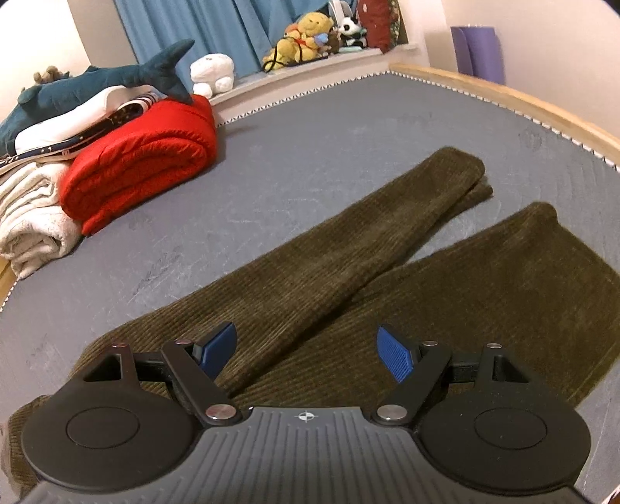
### Would the surface at (278, 56) be farther from the viewpoint than the surface at (362, 269)?
yes

### How much distance separates the camera from the surface at (312, 50)? [centimeters]
118.3 cm

### Let me know how far beyond the surface at (273, 375) the surface at (133, 194) sits along the viewing direction. [centimeters]
53.4 cm

